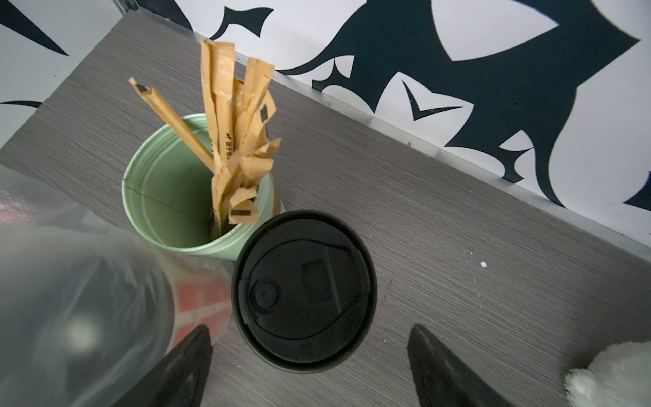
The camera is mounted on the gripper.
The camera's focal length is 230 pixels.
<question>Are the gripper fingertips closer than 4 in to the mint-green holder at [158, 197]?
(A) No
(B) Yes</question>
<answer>(A)</answer>
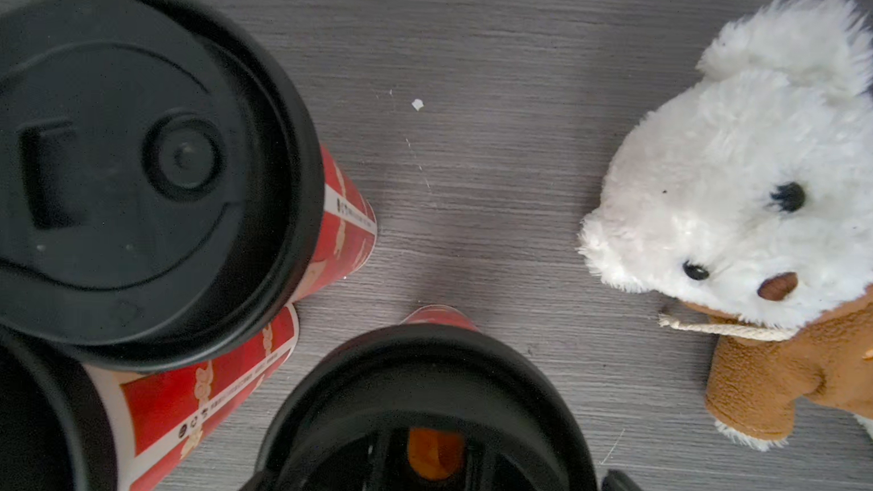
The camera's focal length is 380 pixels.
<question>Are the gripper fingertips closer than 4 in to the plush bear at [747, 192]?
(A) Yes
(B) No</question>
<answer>(B)</answer>
